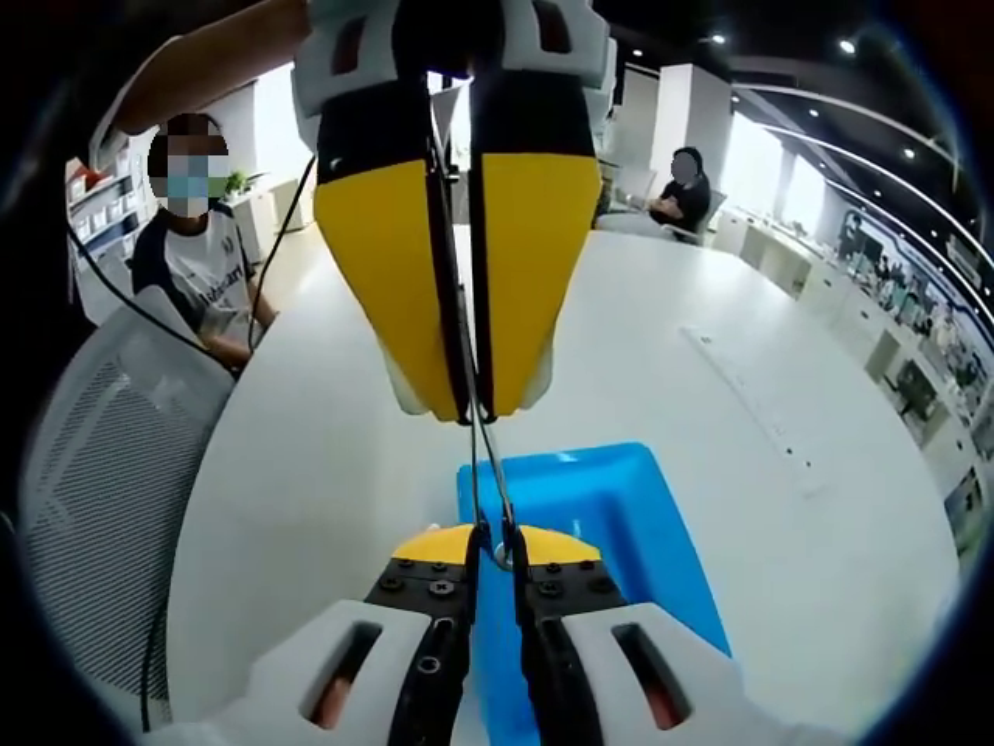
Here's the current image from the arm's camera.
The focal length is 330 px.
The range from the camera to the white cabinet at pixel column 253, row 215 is 86.6 in.
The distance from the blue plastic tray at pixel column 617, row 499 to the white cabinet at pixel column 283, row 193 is 169.0 in.
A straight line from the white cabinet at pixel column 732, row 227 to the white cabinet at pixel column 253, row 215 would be 178.2 in long.
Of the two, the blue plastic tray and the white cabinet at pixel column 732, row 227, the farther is the white cabinet.
